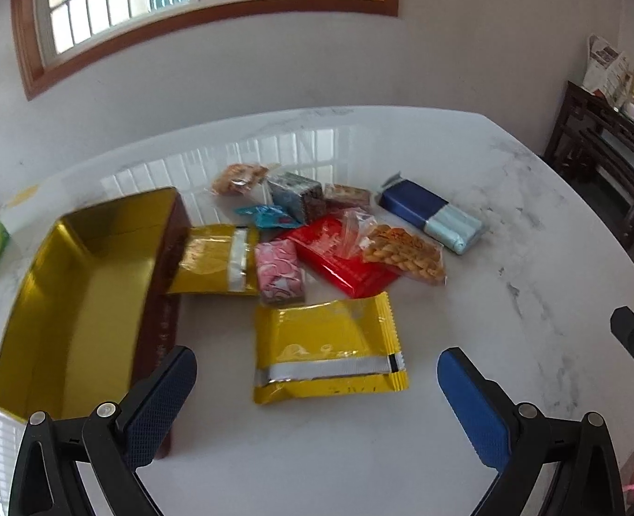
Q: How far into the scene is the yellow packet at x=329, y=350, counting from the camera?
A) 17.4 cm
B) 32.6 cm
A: A
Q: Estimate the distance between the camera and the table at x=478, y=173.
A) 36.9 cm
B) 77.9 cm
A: A
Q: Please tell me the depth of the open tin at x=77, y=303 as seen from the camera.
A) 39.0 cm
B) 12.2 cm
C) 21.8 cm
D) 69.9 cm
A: C
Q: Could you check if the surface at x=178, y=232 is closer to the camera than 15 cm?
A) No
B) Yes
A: A
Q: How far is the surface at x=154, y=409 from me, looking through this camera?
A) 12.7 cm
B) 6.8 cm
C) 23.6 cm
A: B
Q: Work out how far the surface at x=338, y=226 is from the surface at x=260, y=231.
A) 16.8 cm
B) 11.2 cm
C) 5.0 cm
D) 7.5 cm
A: D
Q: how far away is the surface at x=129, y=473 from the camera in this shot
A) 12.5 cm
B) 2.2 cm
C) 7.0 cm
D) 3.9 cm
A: D
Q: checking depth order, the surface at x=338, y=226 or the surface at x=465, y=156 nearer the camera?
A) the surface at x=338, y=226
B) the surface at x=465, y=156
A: A
